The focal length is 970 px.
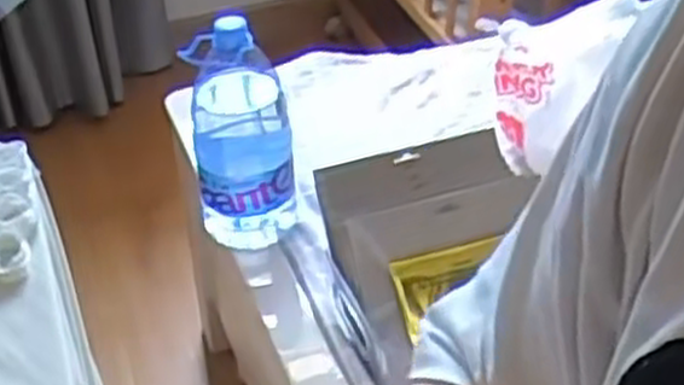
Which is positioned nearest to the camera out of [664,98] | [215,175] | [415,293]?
[664,98]

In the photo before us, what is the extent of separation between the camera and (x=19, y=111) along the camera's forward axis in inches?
75.43

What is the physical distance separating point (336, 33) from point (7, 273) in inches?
68.91

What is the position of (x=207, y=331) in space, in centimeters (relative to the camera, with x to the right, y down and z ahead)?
(-21.0, 21.6, 151.5)

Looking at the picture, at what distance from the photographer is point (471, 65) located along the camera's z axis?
128.4cm

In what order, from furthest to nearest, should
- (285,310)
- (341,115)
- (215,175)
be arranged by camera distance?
(341,115)
(285,310)
(215,175)

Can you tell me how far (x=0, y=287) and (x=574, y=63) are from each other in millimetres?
699

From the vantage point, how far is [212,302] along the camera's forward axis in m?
1.503

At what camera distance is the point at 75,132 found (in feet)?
6.042

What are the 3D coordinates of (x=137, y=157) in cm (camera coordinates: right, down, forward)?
(-35.4, -6.0, 165.7)

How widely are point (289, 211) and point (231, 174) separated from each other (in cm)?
8.6

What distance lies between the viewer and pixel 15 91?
186.0 cm

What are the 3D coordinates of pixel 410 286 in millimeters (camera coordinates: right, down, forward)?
(60, 84, 885)

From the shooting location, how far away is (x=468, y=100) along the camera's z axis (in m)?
1.231

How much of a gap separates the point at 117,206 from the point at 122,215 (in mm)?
18

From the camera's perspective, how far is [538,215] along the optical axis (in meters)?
0.362

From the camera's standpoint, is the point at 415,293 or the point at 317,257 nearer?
the point at 415,293

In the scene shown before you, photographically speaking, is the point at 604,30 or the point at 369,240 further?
the point at 604,30

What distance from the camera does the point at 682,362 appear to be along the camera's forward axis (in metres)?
0.253

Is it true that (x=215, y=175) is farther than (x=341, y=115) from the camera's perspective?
No

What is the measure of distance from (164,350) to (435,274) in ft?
2.328

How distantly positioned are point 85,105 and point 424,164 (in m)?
1.276

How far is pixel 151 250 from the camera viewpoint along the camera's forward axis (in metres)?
1.556
